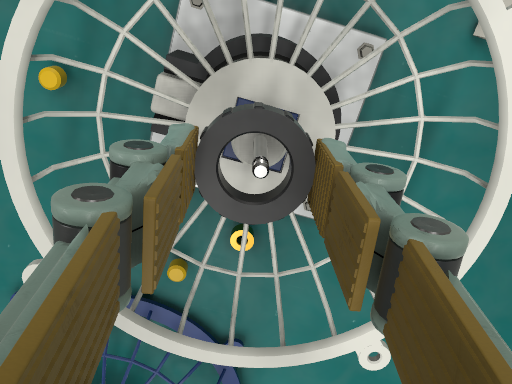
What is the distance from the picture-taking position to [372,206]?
148 millimetres

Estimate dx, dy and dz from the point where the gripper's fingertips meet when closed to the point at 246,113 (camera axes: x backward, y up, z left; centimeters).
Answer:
(-0.5, 3.0, 0.4)

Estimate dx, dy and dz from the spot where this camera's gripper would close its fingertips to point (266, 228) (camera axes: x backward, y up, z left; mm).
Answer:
(-200, -36, -9)

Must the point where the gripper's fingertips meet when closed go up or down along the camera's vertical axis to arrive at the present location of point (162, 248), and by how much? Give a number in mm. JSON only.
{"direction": "down", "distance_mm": 23}

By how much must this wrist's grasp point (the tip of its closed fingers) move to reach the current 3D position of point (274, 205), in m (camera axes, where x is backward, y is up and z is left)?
(-0.021, -0.011, -0.009)

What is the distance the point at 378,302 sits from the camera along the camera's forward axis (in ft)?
0.450

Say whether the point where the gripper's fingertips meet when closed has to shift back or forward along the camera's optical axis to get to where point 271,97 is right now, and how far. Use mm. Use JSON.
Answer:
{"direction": "forward", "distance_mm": 68}

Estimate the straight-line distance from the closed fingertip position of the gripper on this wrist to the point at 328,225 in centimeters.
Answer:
3.9

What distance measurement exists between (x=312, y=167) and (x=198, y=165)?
53 millimetres

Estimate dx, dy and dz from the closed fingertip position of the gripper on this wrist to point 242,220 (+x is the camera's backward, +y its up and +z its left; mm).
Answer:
(-24, -18, 6)

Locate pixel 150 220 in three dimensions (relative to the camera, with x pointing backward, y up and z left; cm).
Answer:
(-13.2, -0.8, 3.0)

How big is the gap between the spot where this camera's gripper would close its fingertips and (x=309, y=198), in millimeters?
35

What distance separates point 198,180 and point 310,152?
0.053 metres

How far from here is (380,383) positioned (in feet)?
1.514

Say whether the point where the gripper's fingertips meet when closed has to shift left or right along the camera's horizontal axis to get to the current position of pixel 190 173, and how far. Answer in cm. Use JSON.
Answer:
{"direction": "left", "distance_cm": 2.8}

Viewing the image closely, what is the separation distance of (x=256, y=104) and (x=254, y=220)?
5.5 centimetres

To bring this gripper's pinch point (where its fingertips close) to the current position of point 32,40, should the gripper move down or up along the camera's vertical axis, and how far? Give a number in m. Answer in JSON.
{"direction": "up", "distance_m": 0.065}

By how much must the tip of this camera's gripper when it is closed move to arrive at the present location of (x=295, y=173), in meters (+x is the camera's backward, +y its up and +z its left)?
(-0.015, 0.004, -0.019)

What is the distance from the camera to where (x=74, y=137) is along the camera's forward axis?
371 mm

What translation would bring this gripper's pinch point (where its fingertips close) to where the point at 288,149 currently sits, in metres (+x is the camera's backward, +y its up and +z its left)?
(-0.011, 0.015, -0.015)
